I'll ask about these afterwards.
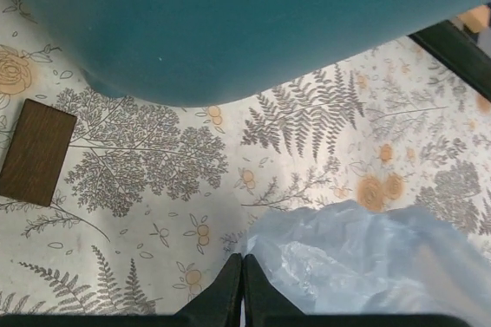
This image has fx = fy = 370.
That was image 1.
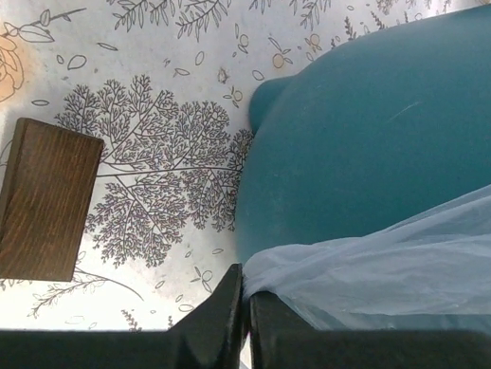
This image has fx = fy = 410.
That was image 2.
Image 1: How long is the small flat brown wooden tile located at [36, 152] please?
The true length of the small flat brown wooden tile located at [36, 152], not its pixel size, is 0.06 metres.
